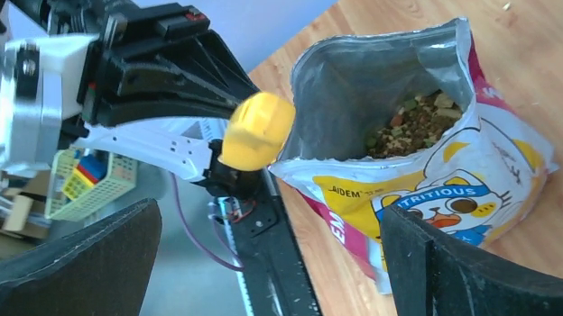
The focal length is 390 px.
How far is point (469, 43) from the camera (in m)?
0.322
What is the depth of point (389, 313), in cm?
53.7
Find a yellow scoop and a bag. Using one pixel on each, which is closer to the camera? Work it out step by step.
Yellow scoop: pixel (261, 123), depth ≈ 19.1 cm
Bag: pixel (486, 166), depth ≈ 29.8 cm
Comparison: 19.1 < 29.8
Closer to the camera: yellow scoop
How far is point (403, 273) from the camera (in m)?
0.117
